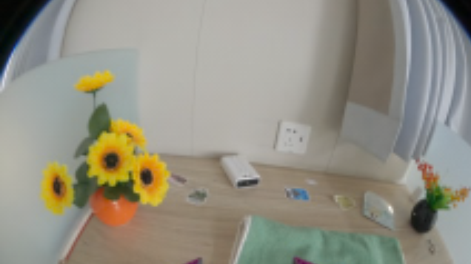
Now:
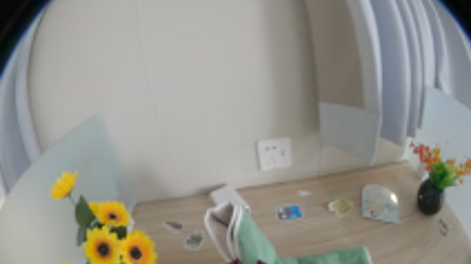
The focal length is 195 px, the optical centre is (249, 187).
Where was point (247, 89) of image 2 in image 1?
[289, 71]
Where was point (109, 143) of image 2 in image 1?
[137, 80]
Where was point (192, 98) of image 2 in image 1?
[236, 62]
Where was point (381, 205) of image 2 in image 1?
[379, 210]
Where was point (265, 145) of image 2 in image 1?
[287, 126]
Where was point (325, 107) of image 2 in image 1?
[352, 106]
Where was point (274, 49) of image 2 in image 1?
[321, 46]
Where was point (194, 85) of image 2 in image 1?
[243, 51]
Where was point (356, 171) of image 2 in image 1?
[359, 179]
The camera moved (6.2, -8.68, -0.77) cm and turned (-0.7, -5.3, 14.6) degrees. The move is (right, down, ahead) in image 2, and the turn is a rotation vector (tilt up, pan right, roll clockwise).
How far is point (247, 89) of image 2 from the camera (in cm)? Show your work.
Match in image 1: (289, 71)
Lens distortion: too large to triangulate
Estimated depth ≈ 40.4 cm
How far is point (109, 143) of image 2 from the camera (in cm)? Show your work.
Match in image 1: (137, 80)
Lens distortion: too large to triangulate
Estimated depth ≈ 42.2 cm
